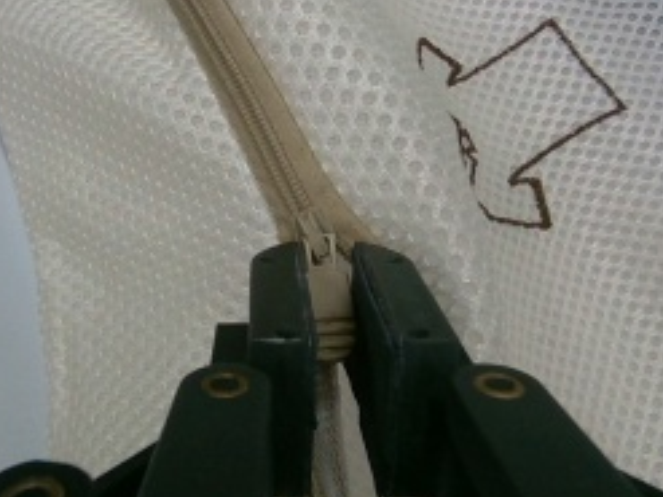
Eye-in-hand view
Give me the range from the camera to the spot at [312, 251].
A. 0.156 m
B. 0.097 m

B

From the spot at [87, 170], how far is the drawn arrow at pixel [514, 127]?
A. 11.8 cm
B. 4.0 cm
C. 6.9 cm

A

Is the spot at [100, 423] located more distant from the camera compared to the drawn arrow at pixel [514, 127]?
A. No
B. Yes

A

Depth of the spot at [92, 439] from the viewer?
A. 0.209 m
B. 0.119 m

B

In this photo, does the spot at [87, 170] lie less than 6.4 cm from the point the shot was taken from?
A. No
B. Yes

A

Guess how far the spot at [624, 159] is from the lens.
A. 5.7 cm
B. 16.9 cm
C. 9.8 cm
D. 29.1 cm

B

